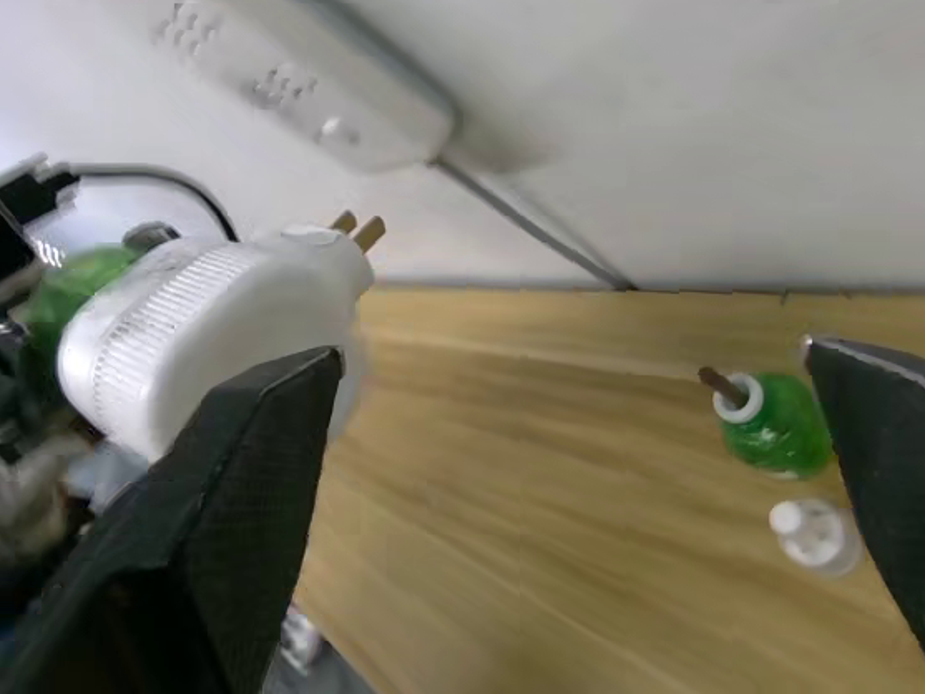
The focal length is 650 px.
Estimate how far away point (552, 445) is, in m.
0.411
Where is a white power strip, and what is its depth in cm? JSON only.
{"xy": [208, 0], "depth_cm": 23.5}
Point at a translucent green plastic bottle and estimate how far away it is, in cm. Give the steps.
Position in the image: (776, 432)
Endpoints: (773, 374), (773, 474)
Size in the image = 474 - 374 = 100 px
Real size ≈ 4.2 cm
Depth = focal length * real size / size in the image = 650 * 4.2 / 100 = 27.3 cm
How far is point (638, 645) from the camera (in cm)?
31.5
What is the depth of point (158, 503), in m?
0.061
